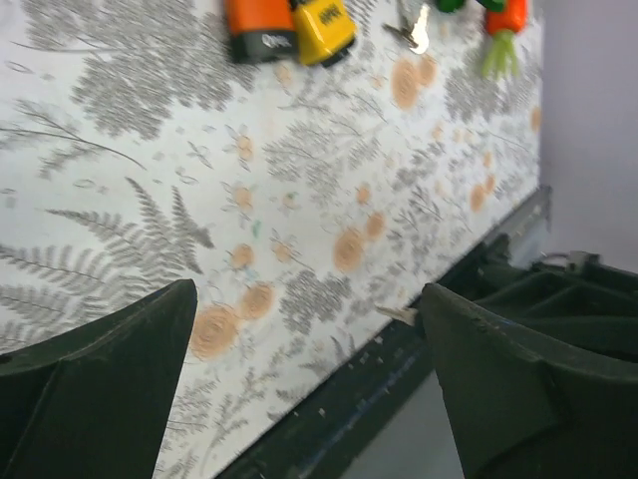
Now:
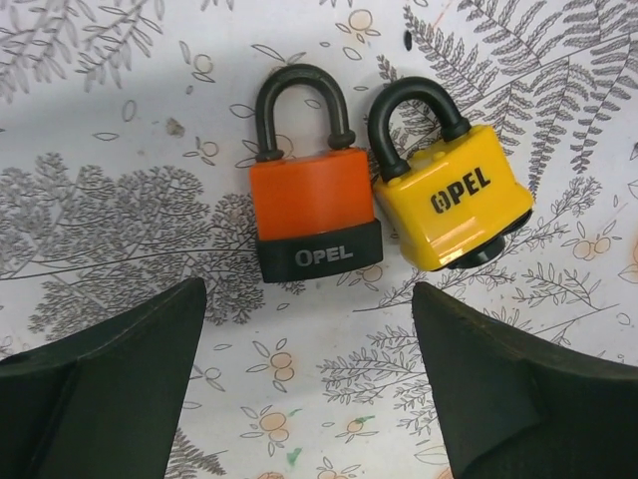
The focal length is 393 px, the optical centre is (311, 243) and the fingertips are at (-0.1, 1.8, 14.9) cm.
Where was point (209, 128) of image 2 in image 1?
out of view
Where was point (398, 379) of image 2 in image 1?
[305, 162]
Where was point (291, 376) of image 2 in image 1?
[249, 156]
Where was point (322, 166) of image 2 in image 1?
out of view
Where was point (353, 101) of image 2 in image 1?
out of view
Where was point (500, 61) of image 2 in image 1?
out of view
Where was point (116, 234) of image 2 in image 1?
[138, 26]
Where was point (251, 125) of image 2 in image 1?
out of view
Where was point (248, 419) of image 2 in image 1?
[226, 193]
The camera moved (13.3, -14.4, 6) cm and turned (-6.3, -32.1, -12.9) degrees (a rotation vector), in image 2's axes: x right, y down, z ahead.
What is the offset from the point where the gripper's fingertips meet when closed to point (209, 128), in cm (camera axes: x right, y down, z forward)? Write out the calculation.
In image 1: out of view, so can't triangulate
Estimated depth ~ 14.0 cm
Right of the camera = (x - centre x) * depth / focal length = (209 - 311) * 14.0 / 393 = -3.6 cm
Down from the camera = (y - centre y) * depth / focal length = (128 - 243) * 14.0 / 393 = -4.1 cm
From the fingertips = (right, down, depth) - fingertips = (-3.6, -4.1, 14.0) - (-0.1, 1.8, 14.9) = (-3.5, -5.9, -0.9) cm
Would the fingertips close on that exact spot? no
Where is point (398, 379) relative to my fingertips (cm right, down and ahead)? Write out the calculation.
In image 1: (305, 162)
Lens distortion: small
With the camera's turn undone = (305, 162) rotated by (6.3, 32.1, 12.9) degrees = (582, 125)
Disparity in y = 125 - 379 = -254 px
Pixels from centre = 125 - 243 = -118 px
Depth = (focal length * move down - pixels from centre * move ahead) / disparity = (393 * (-14.4) - (-118) * 6) / (-254) = (-5659.2 - (-708)) / (-254) = -4951.2 / (-254) = 19.5 cm
Right of the camera = (x - centre x) * depth / focal length = (398 - 311) * 19.5 / 393 = 4.3 cm
Down from the camera = (y - centre y) * depth / focal length = (379 - 243) * 19.5 / 393 = 6.7 cm
From the fingertips = (right, down, depth) - fingertips = (4.3, 6.7, 19.5) - (-0.1, 1.8, 14.9) = (4.4, 4.9, 4.6) cm
Would the fingertips close on that exact spot? no
